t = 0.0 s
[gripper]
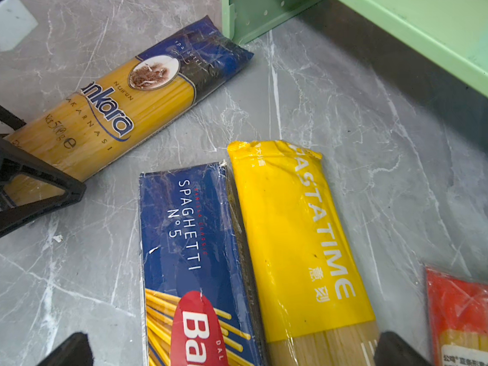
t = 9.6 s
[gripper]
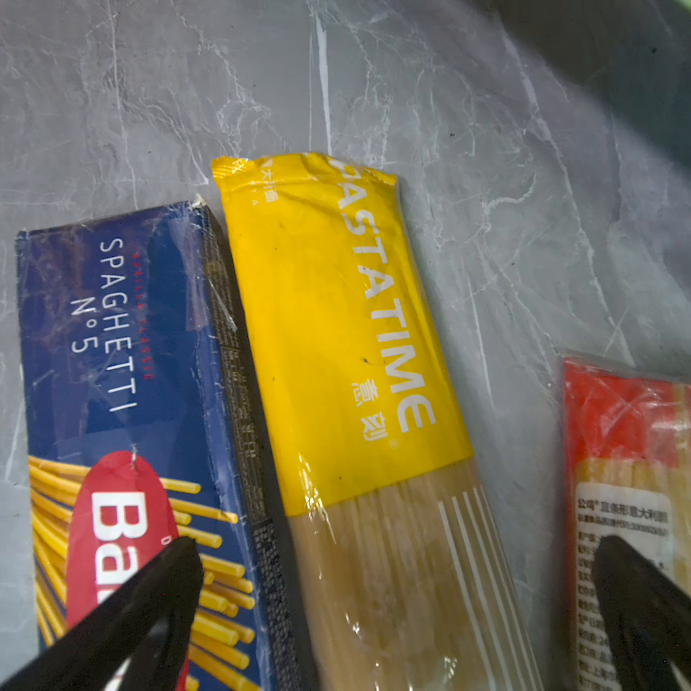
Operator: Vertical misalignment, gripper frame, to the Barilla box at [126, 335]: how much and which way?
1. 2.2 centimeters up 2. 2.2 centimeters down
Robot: 1
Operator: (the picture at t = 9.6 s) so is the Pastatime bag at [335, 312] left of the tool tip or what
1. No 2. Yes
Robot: 2
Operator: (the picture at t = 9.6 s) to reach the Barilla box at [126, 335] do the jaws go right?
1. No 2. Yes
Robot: 1
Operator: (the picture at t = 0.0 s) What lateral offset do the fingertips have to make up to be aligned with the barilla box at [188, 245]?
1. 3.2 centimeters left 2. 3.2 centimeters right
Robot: 1
